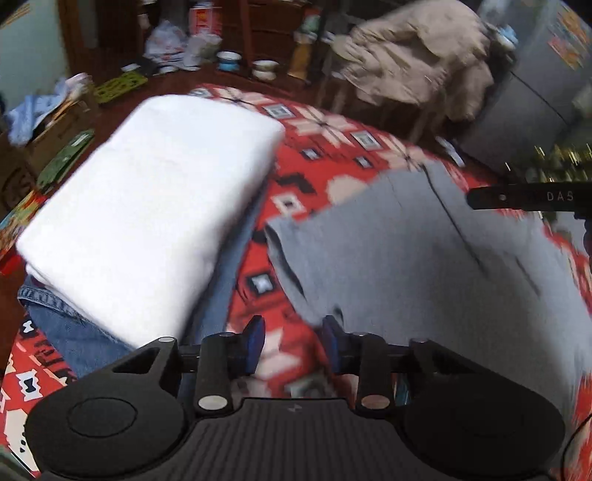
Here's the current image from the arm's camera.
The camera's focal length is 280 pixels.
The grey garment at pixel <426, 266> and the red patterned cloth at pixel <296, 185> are 16.2 centimeters apart.
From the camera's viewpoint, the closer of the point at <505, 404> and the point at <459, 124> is the point at <505, 404>.
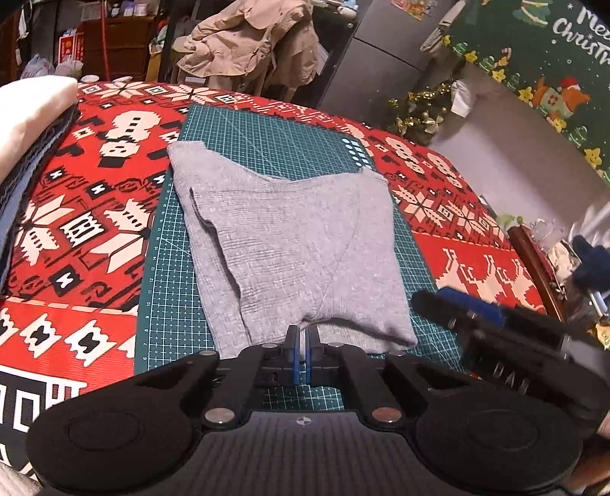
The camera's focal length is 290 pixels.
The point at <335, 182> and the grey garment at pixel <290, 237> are 10.7 centimeters apart.
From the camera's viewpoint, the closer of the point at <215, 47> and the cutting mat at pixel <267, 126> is the cutting mat at pixel <267, 126>.
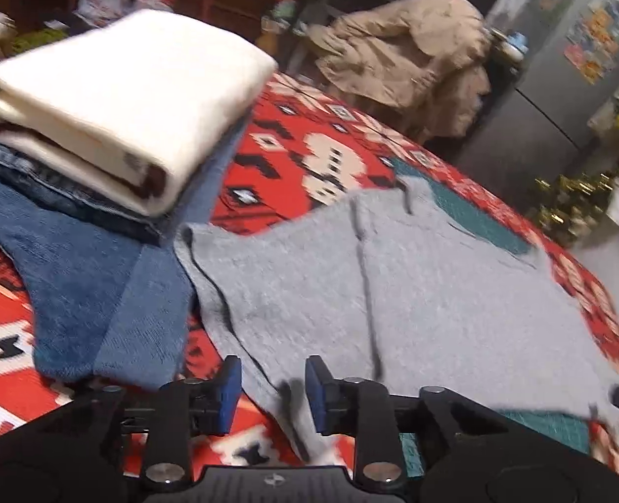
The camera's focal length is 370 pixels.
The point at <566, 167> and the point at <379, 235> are 174.6 centimeters apart.
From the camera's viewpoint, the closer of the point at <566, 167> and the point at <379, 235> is the point at <379, 235>.
